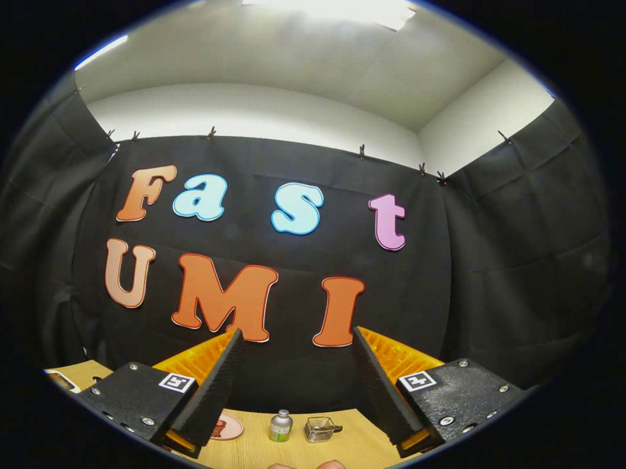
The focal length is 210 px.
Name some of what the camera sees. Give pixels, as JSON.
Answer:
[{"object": "small pinkish plate", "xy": [228, 428]}, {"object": "handle", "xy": [338, 428]}, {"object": "wooden table", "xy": [255, 450]}]

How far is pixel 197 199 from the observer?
0.773 metres

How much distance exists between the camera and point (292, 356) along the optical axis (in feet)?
2.020

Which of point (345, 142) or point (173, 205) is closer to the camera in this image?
point (173, 205)

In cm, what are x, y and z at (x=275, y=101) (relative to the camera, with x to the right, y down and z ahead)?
(-35.4, -155.4, 175.4)

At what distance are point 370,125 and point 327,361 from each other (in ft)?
7.764

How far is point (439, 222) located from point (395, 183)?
329mm

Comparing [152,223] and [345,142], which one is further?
[345,142]

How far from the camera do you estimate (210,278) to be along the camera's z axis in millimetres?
660

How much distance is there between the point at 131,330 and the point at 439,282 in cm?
135.6

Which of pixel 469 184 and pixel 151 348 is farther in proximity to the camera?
pixel 469 184

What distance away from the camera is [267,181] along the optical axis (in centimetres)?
86.1

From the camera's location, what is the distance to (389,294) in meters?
0.771

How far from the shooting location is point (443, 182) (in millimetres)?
1116

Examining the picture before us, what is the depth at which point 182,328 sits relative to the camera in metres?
0.578

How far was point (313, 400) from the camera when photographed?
1.828 ft

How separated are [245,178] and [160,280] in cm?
58.7

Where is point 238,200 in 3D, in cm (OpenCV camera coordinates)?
(-29.4, -15.8, 80.4)
